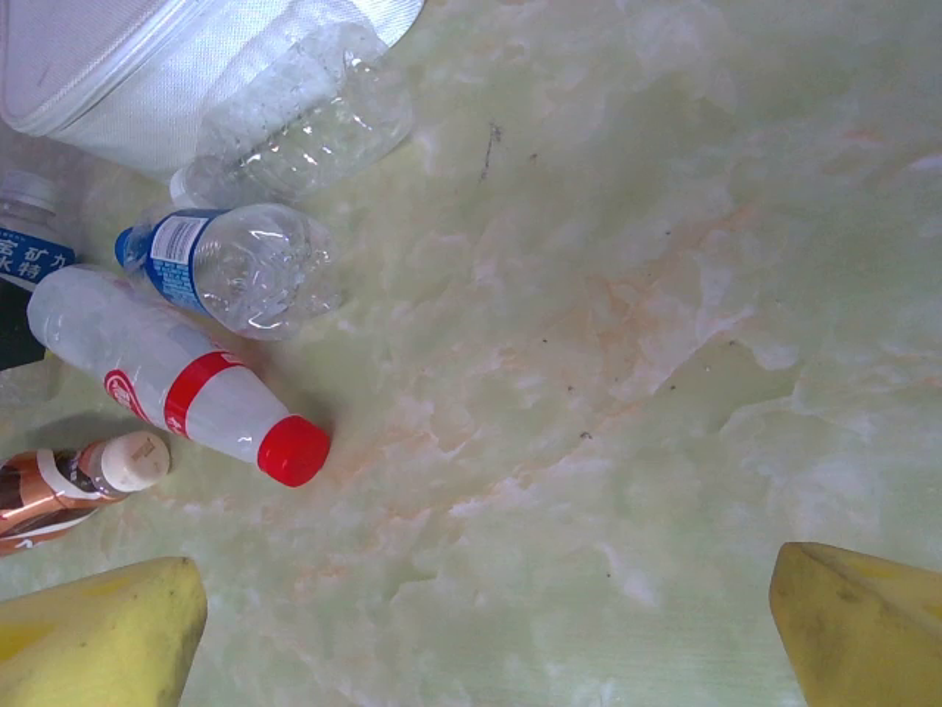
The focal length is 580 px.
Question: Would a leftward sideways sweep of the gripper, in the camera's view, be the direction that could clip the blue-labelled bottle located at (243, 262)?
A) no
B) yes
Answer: B)

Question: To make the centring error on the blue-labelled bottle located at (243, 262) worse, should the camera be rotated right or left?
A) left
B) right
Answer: B)

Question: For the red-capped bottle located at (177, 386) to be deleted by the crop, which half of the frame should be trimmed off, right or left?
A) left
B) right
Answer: A)

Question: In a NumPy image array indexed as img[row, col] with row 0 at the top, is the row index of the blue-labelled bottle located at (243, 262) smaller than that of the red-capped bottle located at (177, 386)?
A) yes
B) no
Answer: A)

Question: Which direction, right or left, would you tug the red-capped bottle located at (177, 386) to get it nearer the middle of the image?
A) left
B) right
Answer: B)

